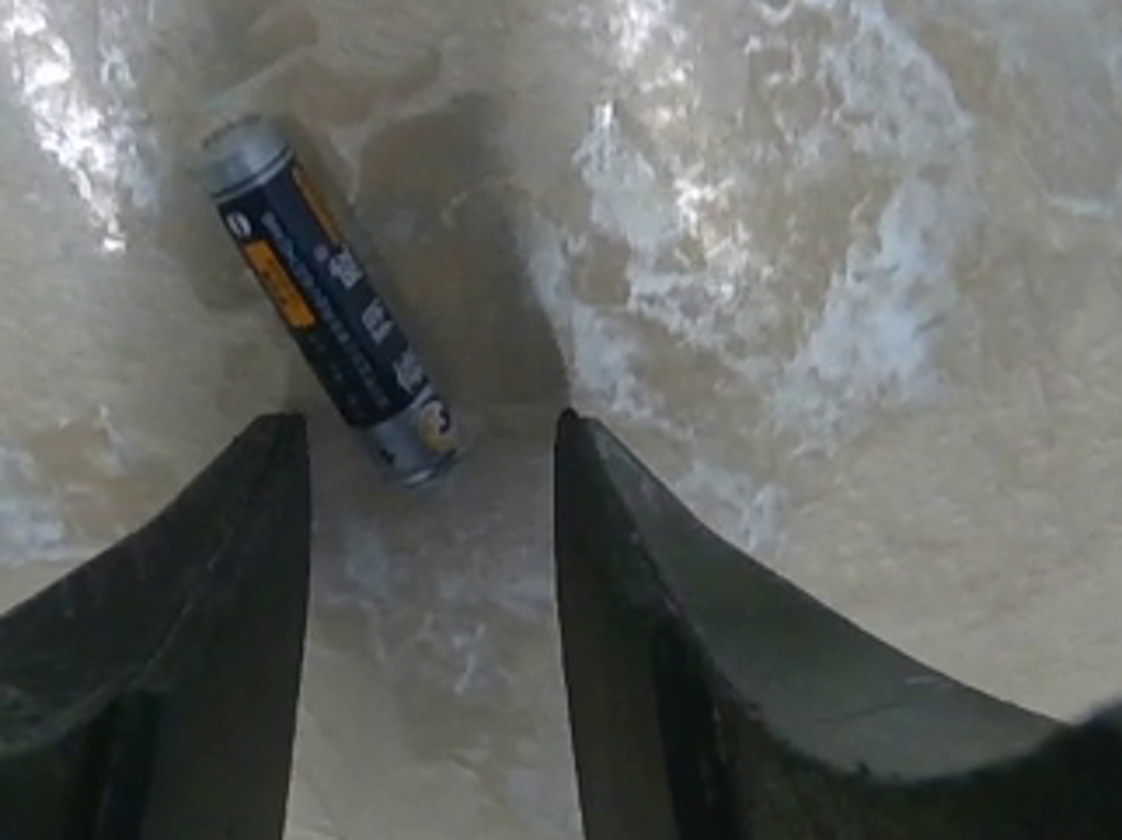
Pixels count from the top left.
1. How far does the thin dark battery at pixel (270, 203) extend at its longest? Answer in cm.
4.4 cm
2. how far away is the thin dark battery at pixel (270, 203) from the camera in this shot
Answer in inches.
5.3 in
